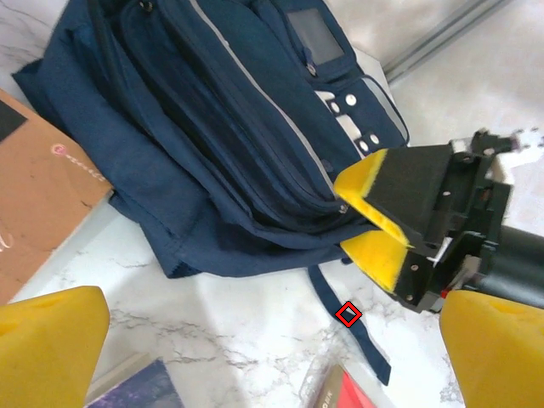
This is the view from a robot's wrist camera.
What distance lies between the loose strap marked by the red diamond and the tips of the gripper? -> around 0.292 meters
